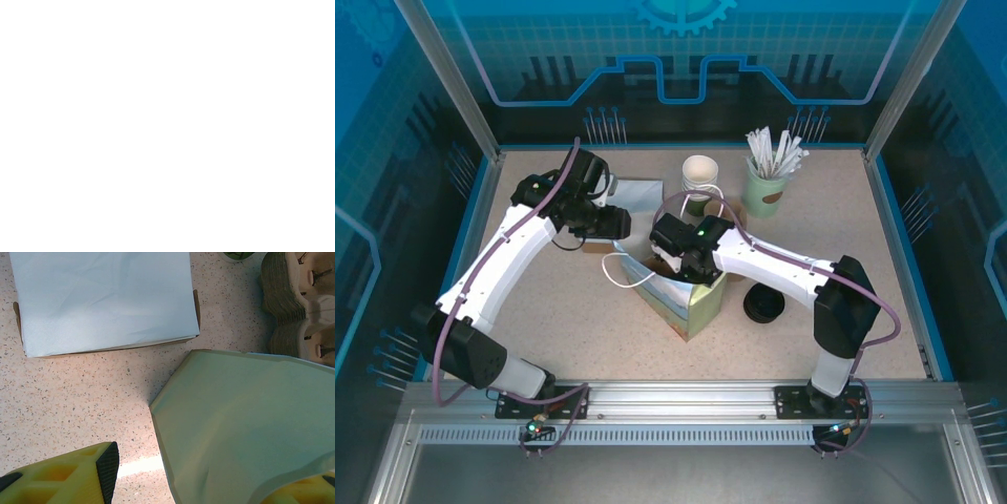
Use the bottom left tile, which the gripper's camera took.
1. How far apart are the jaw tips and the flat pale blue napkin box seen at x=105, y=299?
20.3 cm
